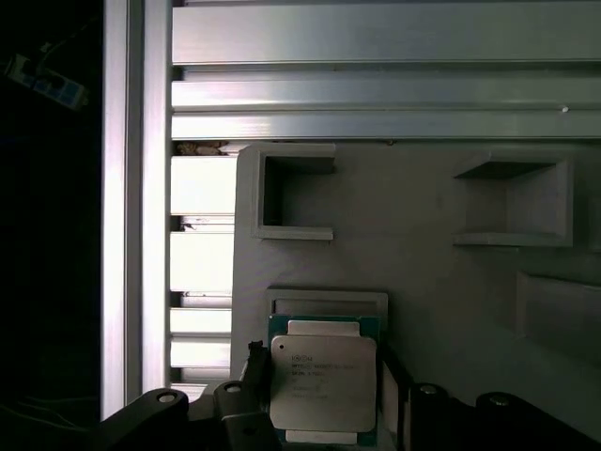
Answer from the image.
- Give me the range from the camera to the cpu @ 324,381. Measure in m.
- Approximately 0.147 m.
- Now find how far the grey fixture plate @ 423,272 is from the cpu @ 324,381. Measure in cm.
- About 7.4 cm apart.
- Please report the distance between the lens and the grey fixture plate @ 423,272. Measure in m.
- Depth: 0.183 m.
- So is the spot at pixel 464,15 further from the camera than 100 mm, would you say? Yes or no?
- yes
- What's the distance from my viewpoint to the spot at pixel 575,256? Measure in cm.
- 18.1 cm from the camera.
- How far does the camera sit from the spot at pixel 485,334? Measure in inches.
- It's about 7.2 in away.
